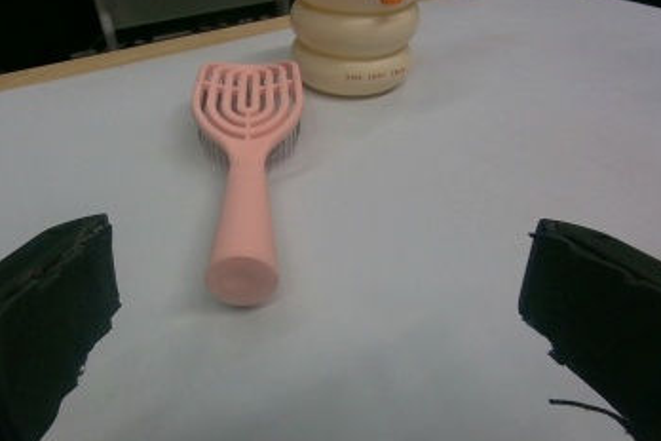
the handle at (242, 270) width (centimetres):
2.4
